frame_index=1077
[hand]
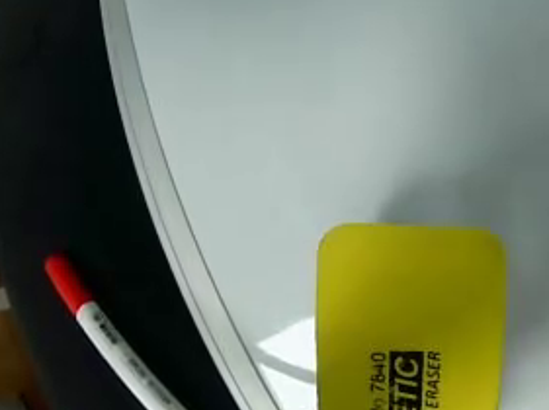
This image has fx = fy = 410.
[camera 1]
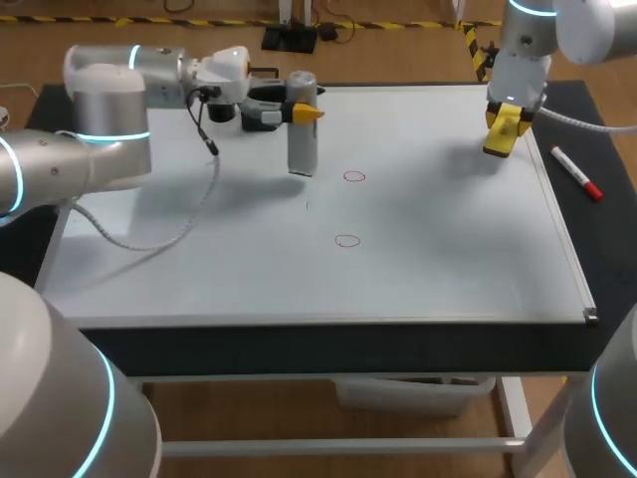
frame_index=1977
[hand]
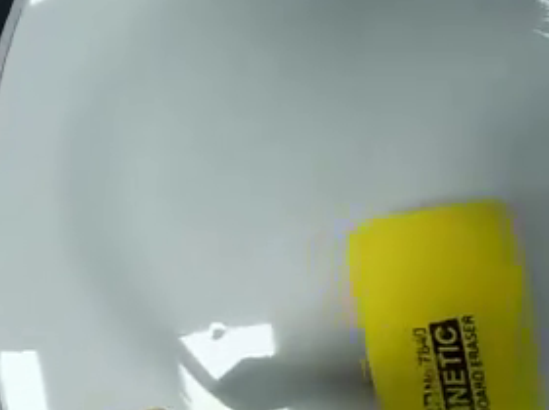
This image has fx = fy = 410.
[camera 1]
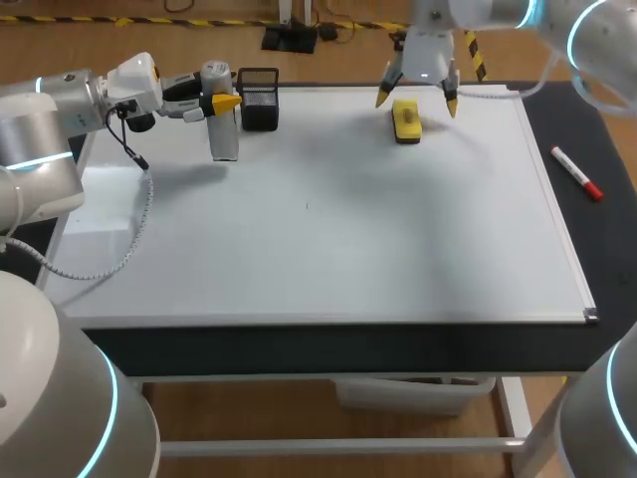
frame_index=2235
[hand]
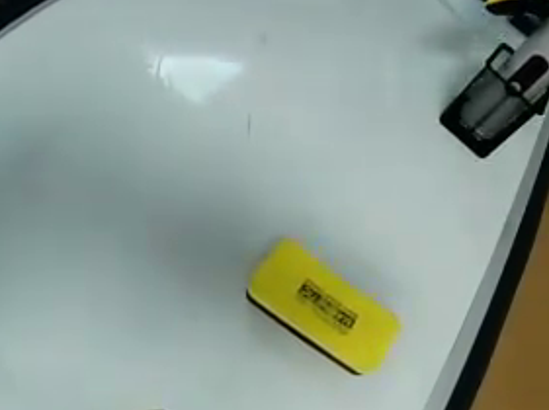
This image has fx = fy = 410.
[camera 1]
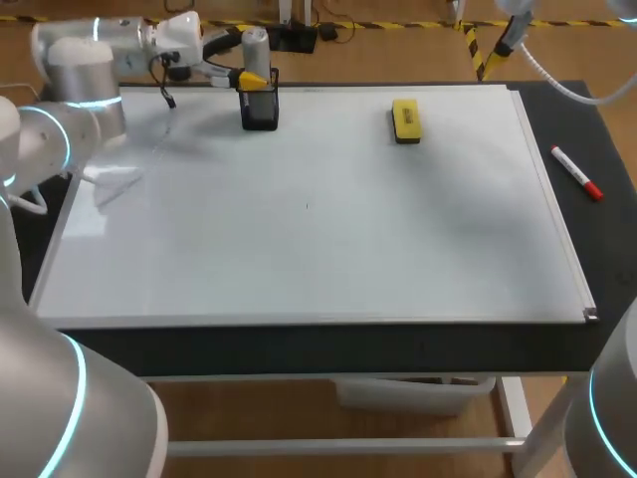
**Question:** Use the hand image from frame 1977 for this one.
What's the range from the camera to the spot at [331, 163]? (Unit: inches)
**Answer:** 5.8

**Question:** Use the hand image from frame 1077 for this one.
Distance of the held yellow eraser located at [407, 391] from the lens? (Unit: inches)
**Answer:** 3.4

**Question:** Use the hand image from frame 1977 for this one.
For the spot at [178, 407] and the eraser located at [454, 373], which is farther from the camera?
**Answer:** spot at [178, 407]

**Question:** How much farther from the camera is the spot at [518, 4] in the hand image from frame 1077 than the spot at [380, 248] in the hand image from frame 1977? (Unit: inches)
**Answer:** 1.3

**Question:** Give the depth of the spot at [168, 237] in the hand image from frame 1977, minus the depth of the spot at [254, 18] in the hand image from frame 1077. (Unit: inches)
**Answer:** -1.0

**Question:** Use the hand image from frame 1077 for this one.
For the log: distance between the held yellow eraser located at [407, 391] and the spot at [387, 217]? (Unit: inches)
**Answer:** 3.3

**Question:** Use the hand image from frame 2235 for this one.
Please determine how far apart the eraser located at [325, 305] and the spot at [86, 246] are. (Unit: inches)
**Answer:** 7.3

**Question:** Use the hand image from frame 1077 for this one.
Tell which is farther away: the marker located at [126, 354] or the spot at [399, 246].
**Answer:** marker located at [126, 354]

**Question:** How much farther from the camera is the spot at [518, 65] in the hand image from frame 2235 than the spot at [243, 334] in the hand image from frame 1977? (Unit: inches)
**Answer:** 7.9

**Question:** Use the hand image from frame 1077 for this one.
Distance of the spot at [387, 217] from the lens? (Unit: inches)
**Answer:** 6.3

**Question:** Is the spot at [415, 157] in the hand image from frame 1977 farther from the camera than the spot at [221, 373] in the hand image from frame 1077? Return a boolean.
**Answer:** False

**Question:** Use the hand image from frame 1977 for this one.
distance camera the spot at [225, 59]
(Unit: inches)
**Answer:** 6.7

